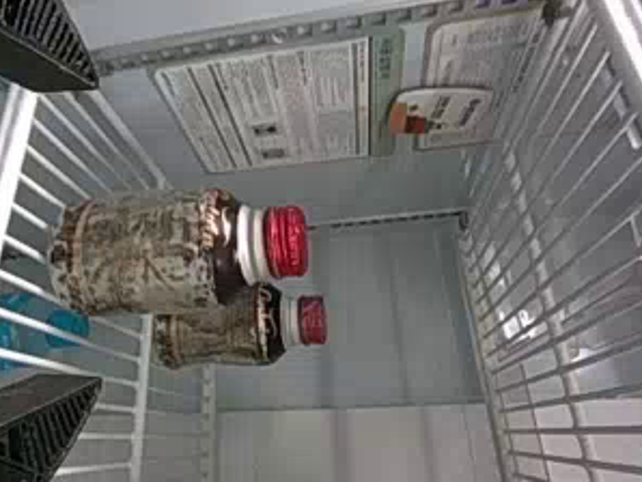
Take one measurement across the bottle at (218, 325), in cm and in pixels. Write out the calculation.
Physical size ~ 12.5 cm
Edge pixels: (155, 327), (323, 323)
Apparent size = sqrt((323 - 155)**2 + (327 - 323)**2) = 168 px
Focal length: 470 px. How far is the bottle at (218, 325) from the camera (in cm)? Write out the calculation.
Depth = focal length * physical size / apparent size = 470 * 12.5 / 168 = 35.0 cm
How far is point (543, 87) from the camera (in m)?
0.273
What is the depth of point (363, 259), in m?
0.522
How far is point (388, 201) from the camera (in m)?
0.471
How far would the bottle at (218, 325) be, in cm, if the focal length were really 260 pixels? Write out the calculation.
Depth = focal length * physical size / apparent size = 260 * 12.5 / 168 = 19.3 cm
